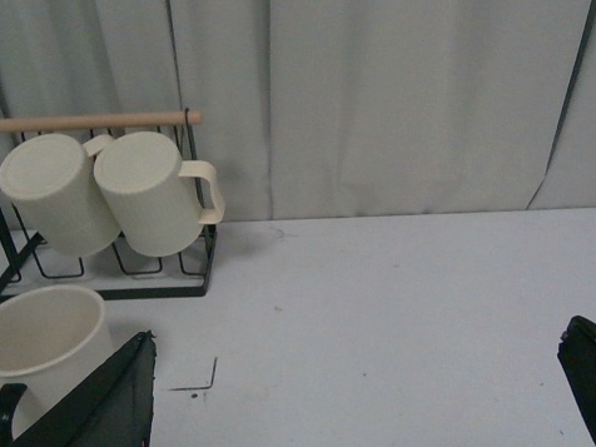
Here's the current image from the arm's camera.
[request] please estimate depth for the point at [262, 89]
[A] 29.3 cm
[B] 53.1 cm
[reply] B
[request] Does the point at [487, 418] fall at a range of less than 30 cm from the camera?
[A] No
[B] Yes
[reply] A
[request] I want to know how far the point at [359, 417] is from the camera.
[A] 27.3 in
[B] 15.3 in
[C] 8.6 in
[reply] B
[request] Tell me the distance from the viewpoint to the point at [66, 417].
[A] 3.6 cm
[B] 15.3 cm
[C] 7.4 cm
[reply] C
